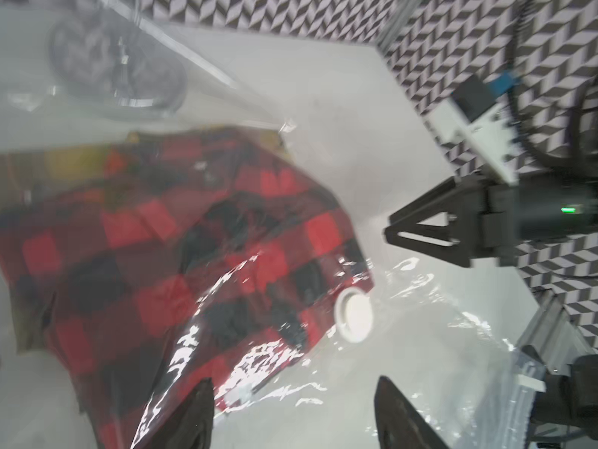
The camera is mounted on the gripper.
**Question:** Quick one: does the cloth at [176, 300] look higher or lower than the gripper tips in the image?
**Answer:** higher

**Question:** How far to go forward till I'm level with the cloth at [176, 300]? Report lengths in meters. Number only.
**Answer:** 0.097

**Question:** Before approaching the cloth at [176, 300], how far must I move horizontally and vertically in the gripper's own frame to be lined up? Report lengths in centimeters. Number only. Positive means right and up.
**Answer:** (-7.8, -5.2)

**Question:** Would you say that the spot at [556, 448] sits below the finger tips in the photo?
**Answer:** yes

